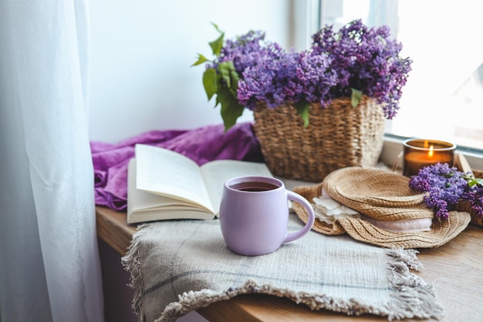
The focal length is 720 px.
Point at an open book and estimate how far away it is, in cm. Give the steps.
Location: (178, 184)
Endpoints: (127, 191), (271, 174)
Span in the image = sqrt((271 - 127)**2 + (191 - 174)**2) = 145 px
Real span ~ 24.5 cm
Depth = focal length * real span / span in the image = 720 * 24.5 / 145 = 121.7 cm
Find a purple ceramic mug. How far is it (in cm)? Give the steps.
Location: (258, 215)
Endpoints: (220, 211), (314, 219)
Span in the image = sqrt((314 - 220)**2 + (219 - 211)**2) = 94 px
Real span ~ 13.5 cm
Depth = focal length * real span / span in the image = 720 * 13.5 / 94 = 103.4 cm
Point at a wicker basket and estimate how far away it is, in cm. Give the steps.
Location: (320, 137)
Endpoints: (260, 144), (383, 131)
Span in the image = sqrt((383 - 260)**2 + (144 - 131)**2) = 124 px
Real span ~ 22.7 cm
Depth = focal length * real span / span in the image = 720 * 22.7 / 124 = 131.8 cm
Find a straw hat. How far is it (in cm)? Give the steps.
Location: (383, 210)
Endpoints: (296, 187), (460, 232)
Span in the image = sqrt((460 - 296)**2 + (232 - 187)**2) = 170 px
Real span ~ 26.1 cm
Depth = focal length * real span / span in the image = 720 * 26.1 / 170 = 110.5 cm
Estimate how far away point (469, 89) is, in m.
1.324
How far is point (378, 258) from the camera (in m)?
1.021
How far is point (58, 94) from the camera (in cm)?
113.2
